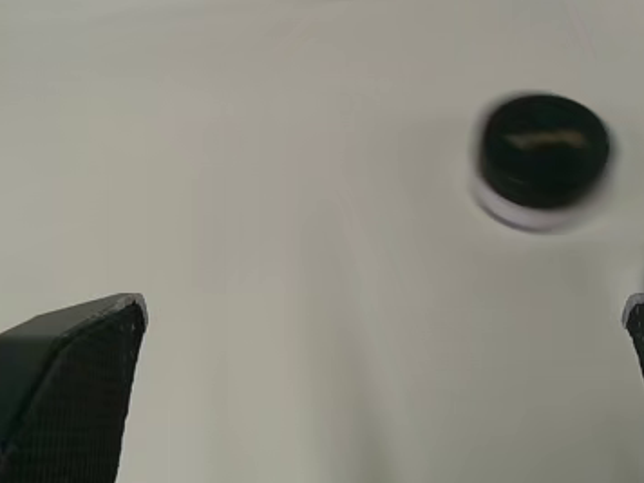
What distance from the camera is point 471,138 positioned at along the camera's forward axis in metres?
0.311

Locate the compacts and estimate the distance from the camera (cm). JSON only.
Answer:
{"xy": [541, 156], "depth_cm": 26.7}

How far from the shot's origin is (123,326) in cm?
9.3

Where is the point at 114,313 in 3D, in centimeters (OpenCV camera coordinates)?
(-2.6, 0.9, 8.9)

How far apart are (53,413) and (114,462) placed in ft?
0.072

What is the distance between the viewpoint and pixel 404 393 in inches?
9.35

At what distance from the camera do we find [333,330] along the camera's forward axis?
0.836 feet

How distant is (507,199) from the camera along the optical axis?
0.873 ft

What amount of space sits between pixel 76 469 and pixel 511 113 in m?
0.242

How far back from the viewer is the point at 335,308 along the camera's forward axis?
0.260 m

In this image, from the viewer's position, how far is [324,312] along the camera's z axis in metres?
0.259

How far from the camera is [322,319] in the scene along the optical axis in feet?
0.845

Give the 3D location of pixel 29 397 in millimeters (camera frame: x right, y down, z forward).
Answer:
(-27, 15, 66)
